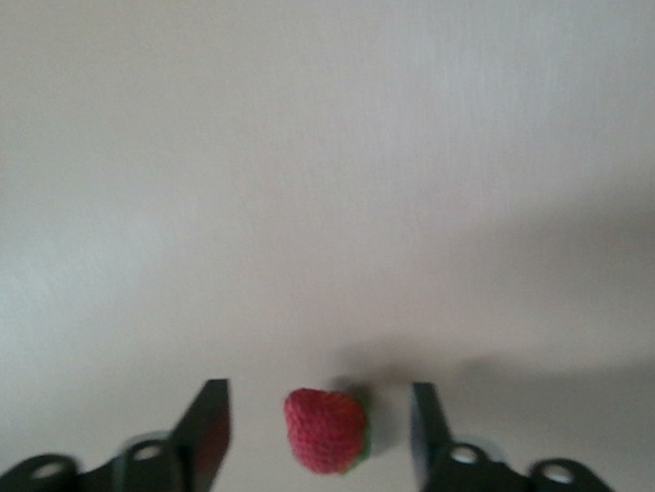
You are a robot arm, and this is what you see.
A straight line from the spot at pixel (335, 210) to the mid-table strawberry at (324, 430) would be 8.1 centimetres long.
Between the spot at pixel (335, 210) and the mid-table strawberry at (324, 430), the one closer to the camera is the mid-table strawberry at (324, 430).
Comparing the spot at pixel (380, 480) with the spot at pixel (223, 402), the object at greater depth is the spot at pixel (380, 480).
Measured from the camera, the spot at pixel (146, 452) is 11.9 centimetres away.
